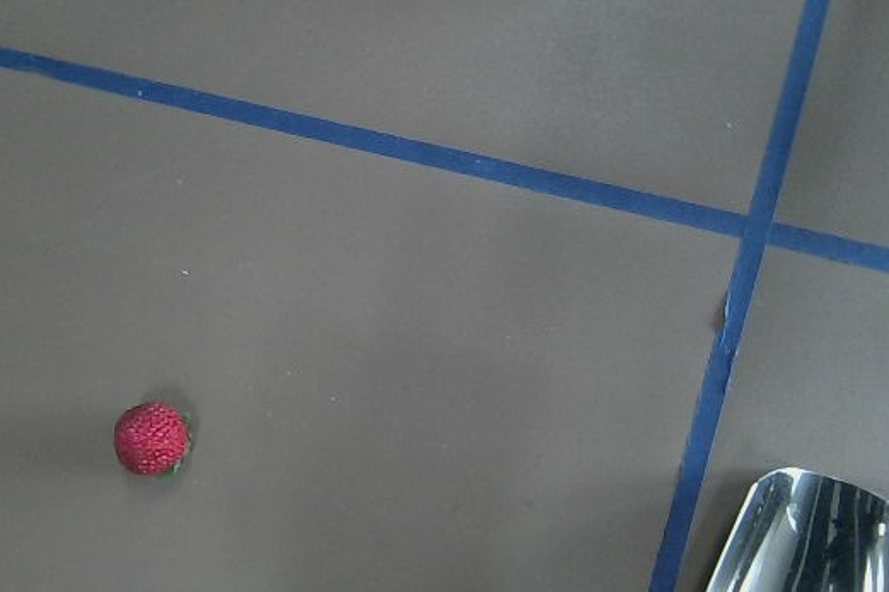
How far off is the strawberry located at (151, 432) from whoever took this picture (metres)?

about 0.336 metres

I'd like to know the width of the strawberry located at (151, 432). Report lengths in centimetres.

about 3.1 centimetres

